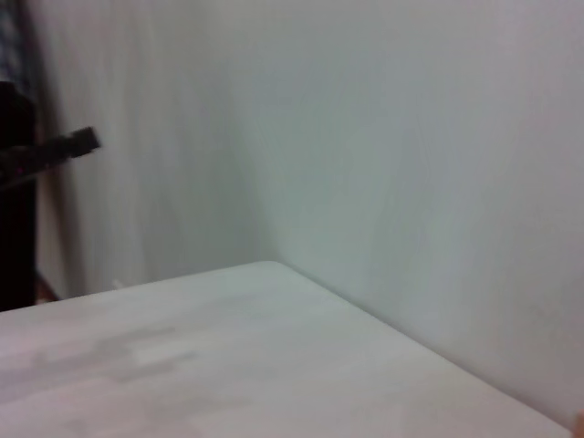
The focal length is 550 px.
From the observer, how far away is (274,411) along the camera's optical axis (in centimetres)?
50.6

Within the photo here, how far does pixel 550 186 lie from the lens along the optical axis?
0.47 m

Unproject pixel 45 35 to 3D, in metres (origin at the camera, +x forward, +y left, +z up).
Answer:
(1.616, 0.733, 0.537)

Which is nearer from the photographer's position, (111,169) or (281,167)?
(281,167)

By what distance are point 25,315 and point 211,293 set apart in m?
0.22

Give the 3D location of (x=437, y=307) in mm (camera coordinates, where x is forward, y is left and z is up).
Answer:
(603, -151, -94)

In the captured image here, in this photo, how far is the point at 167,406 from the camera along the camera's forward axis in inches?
19.91

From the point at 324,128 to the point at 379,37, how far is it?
0.14 meters

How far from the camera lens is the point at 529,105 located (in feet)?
1.57

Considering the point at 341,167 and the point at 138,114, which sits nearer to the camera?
the point at 341,167

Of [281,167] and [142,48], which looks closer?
[281,167]

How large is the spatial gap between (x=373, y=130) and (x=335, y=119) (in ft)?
0.22

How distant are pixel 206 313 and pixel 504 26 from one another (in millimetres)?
450

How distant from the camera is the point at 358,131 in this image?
65.3 cm

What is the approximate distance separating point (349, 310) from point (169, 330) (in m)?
0.22

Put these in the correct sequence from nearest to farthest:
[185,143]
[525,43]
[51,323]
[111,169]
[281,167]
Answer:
1. [525,43]
2. [51,323]
3. [281,167]
4. [185,143]
5. [111,169]

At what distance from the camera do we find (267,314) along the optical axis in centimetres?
68.5

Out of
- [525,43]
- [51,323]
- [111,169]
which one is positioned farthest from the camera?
[111,169]

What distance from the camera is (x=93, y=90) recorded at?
1372mm

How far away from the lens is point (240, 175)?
0.89 metres

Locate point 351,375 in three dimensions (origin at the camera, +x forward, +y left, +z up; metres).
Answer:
(0.568, -0.055, -0.159)

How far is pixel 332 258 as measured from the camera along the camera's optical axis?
2.417 ft

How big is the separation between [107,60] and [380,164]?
34.50 inches
